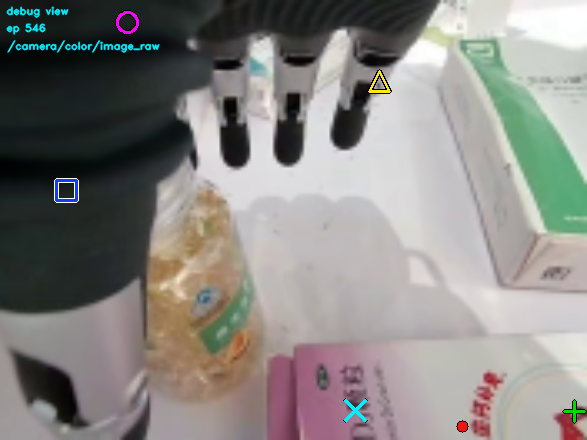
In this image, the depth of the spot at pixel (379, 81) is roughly 12.7 centimetres.
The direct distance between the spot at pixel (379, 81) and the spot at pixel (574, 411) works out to 11.8 centimetres.
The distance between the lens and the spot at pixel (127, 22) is 4.7 centimetres.
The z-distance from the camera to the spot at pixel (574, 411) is 11.2 centimetres.
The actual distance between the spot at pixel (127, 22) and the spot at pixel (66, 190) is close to 2.4 centimetres.
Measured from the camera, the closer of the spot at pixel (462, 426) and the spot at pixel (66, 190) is the spot at pixel (66, 190).
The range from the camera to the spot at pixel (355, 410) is 11.4 centimetres.
